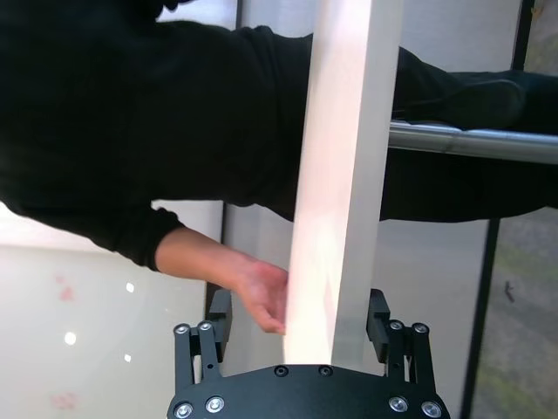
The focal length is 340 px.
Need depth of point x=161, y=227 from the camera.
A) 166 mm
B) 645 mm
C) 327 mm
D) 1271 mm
B
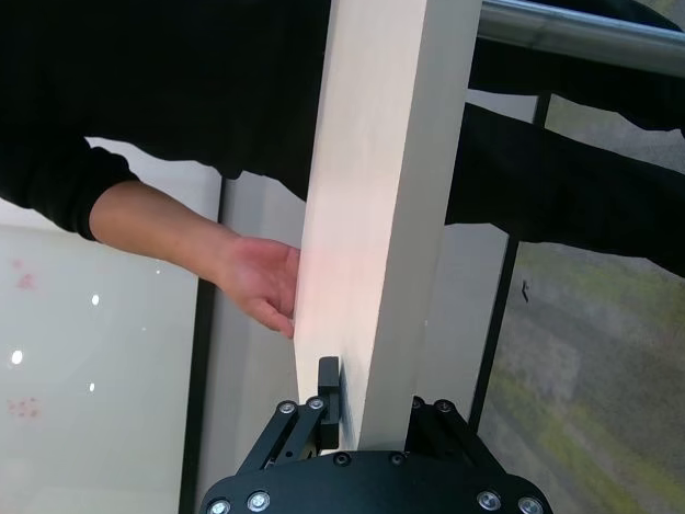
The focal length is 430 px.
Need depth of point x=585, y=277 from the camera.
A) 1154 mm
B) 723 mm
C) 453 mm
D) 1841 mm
A
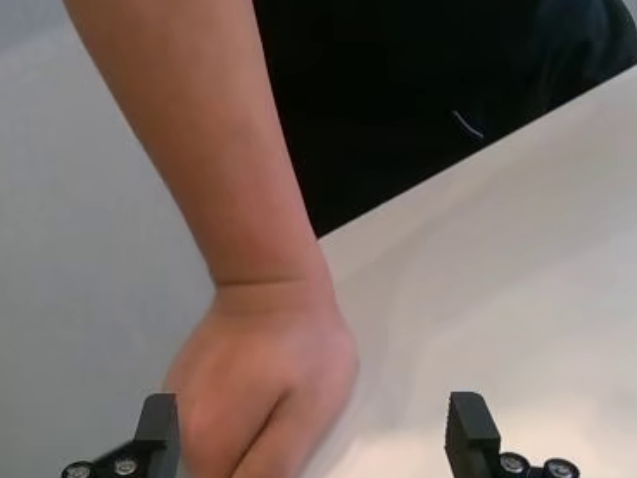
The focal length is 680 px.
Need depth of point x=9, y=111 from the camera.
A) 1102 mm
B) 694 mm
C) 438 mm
A
